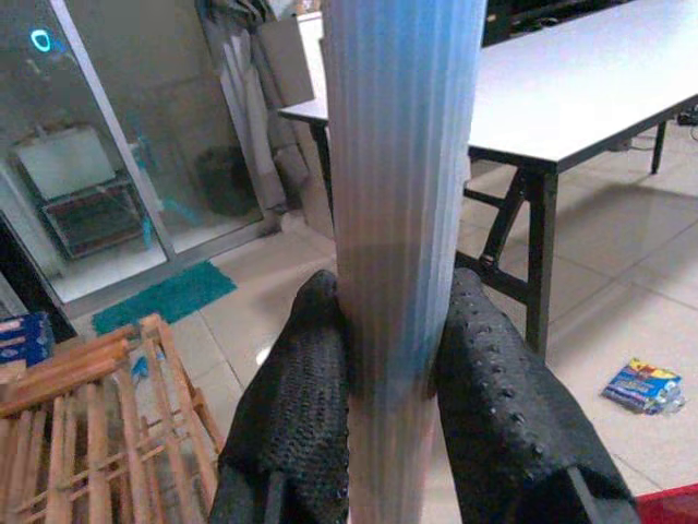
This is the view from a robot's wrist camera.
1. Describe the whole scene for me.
The view is of an indoor room with a pale tiled floor, where two black gripper fingers are around an upright translucent object. A white-topped table stands on the right, and a wooden slatted item lies at the lower left. Behind them are glass sliding doors with a teal mat in front.
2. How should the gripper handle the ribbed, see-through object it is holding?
Hold it with gentle, even pressure from both sides so it doesn't get squashed or slip.
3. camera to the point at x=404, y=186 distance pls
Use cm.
6.2
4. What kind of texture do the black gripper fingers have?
They have a rough, bumpy texture, with small raised dots on the right one.
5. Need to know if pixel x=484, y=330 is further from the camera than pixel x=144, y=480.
No
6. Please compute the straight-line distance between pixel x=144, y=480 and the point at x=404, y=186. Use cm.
58.0
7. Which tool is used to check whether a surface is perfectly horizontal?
A spirit level
